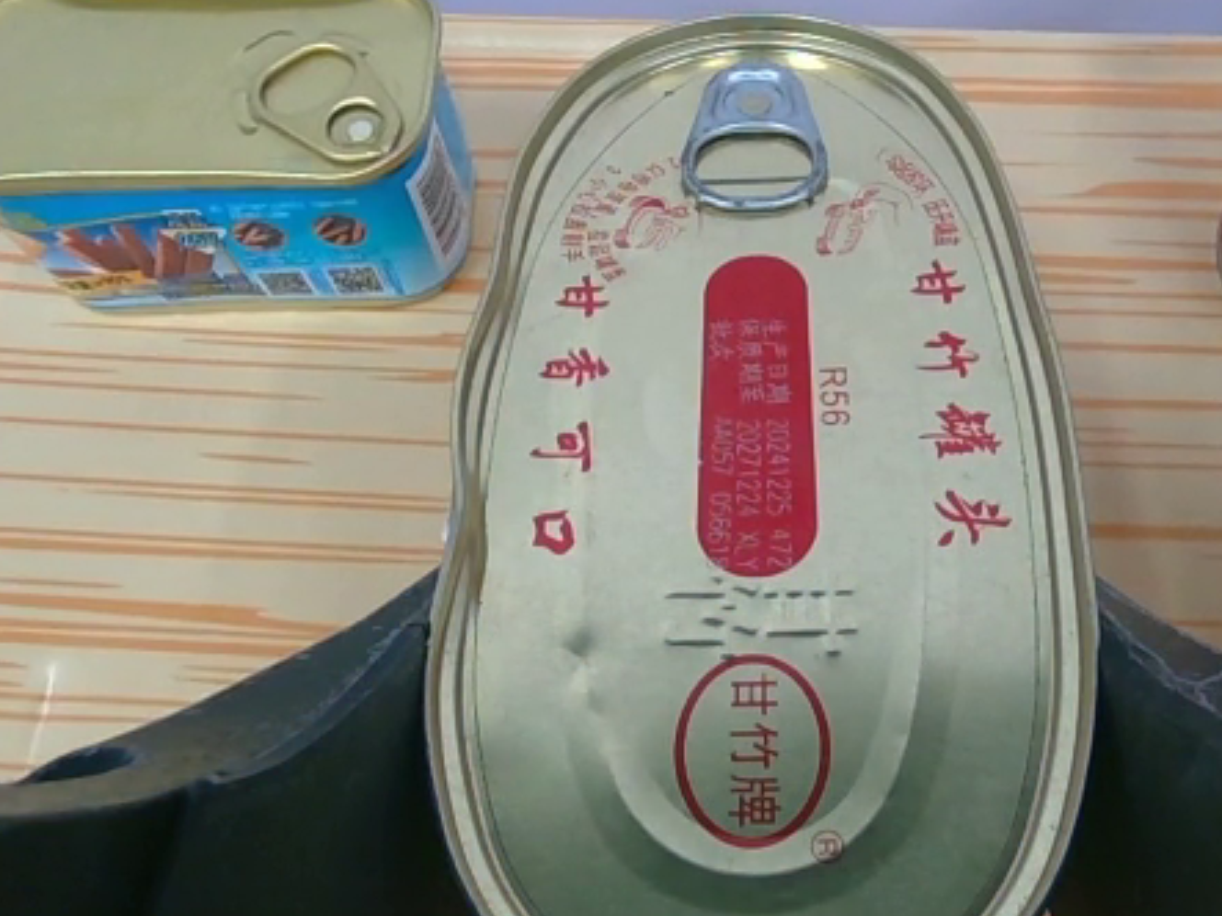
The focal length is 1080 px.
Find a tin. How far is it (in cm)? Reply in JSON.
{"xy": [759, 704], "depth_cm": 10.2}
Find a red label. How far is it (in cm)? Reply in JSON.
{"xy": [759, 459], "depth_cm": 11.6}
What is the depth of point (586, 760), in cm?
9.9
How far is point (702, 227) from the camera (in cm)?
13.2
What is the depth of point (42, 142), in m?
0.21
